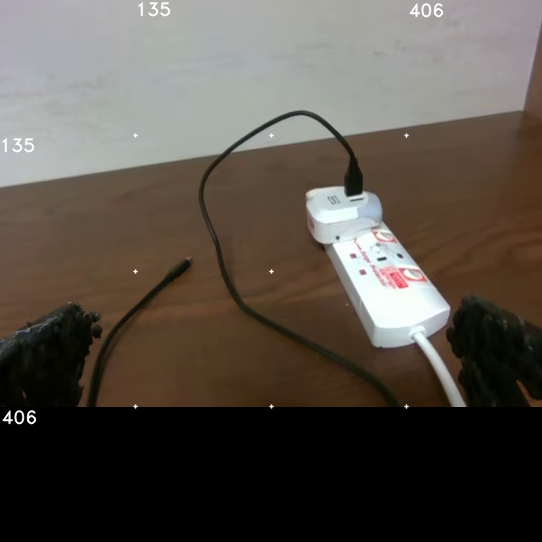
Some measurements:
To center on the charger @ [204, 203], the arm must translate left.
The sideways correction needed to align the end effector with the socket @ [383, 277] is 4.0 inches to the right.
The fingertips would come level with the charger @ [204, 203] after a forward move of 14.8 inches.
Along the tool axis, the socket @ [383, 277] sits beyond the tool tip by 7.2 inches.
